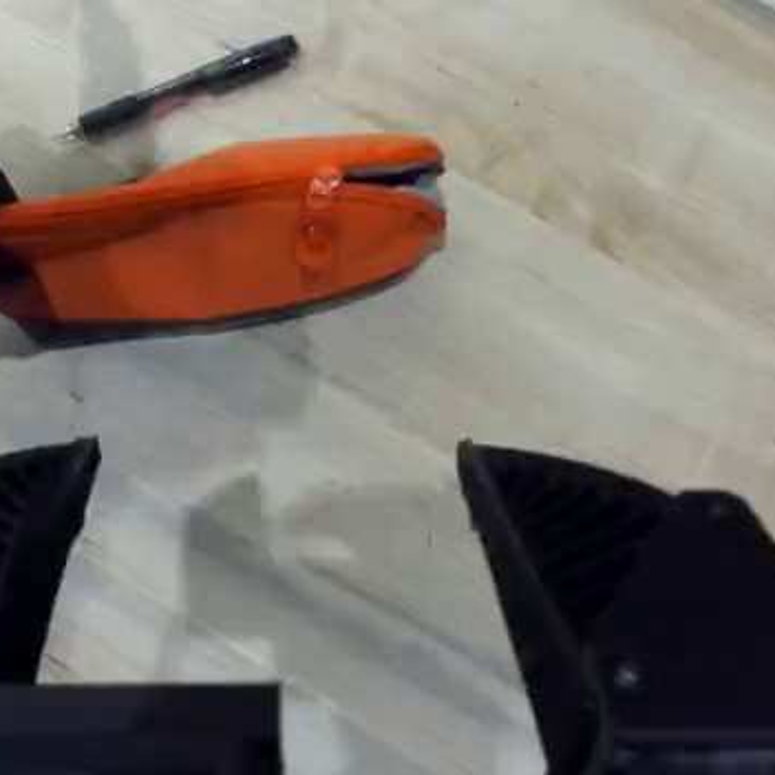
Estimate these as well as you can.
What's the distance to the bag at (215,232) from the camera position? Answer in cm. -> 36.1 centimetres
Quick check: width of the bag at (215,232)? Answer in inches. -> 3.2 inches
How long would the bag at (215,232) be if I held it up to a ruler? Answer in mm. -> 194 millimetres
